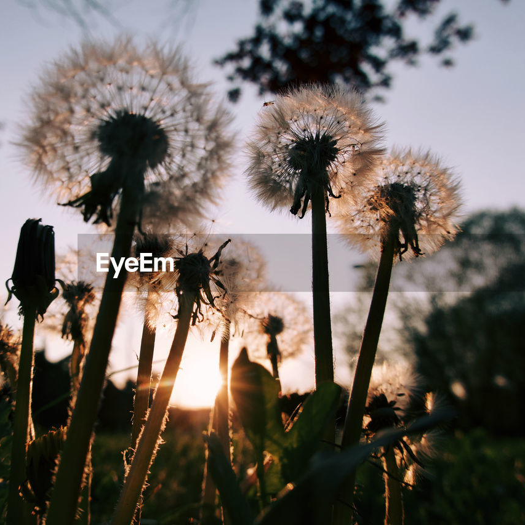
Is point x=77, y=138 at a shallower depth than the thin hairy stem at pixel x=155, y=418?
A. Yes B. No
B.

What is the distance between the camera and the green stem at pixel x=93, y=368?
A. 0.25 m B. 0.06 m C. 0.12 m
C.

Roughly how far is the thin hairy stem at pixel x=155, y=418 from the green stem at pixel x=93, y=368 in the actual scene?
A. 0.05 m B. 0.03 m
B.

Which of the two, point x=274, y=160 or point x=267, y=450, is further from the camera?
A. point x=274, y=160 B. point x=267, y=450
A.

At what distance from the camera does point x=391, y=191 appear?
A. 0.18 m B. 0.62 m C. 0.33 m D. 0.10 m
A.

